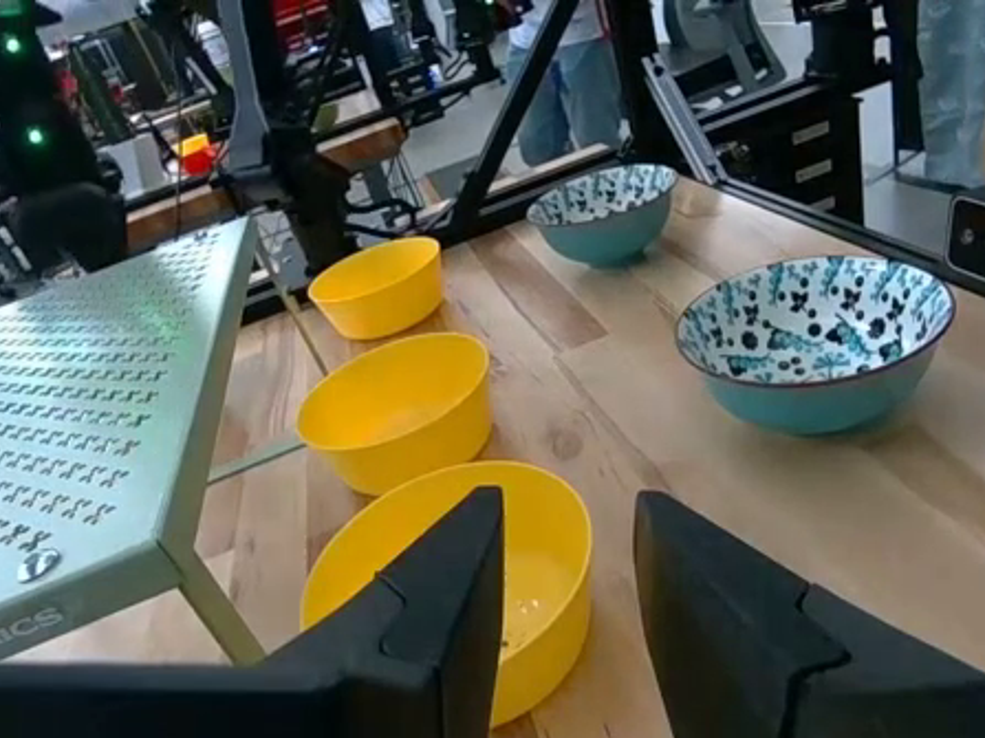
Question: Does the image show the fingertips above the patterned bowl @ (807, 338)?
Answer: no

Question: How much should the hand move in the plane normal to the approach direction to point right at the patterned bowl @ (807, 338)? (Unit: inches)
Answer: 5.9 to the right, 1.8 down

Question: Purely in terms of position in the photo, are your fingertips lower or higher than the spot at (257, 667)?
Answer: higher

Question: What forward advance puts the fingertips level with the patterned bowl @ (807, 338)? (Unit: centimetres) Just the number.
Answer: 28.8

